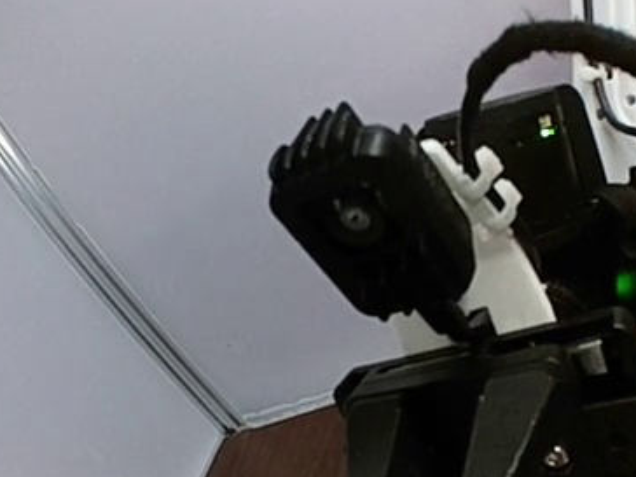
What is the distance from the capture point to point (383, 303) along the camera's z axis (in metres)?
0.15

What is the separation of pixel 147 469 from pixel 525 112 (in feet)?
2.44

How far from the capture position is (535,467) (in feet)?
0.40

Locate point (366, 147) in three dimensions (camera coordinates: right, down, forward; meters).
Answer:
(0.010, -0.020, 0.126)

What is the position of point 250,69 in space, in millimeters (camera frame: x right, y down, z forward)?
(-76, -192, 646)

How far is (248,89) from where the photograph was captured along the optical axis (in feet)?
2.16

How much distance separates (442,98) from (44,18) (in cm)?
51.3

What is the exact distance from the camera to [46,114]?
752mm

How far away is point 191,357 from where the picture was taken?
2.944 ft

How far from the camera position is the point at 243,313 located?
82.2 cm

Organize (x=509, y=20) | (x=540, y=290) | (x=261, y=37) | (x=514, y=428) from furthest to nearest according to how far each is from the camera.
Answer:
(x=261, y=37) > (x=509, y=20) > (x=540, y=290) > (x=514, y=428)

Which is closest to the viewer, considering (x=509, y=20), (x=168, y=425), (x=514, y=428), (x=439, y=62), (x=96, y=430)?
(x=514, y=428)

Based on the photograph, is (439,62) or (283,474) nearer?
(439,62)

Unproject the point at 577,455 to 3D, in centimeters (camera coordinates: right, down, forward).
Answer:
(6.6, 5.5, 13.3)

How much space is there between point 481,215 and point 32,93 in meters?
0.76

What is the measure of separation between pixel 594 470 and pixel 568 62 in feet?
1.64

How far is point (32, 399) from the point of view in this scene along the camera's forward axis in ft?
2.22

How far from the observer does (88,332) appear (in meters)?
0.80

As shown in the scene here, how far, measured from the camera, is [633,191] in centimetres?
24.3

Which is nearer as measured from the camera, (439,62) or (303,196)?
(303,196)

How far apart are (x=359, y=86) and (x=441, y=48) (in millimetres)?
99

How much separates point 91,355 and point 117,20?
17.94 inches
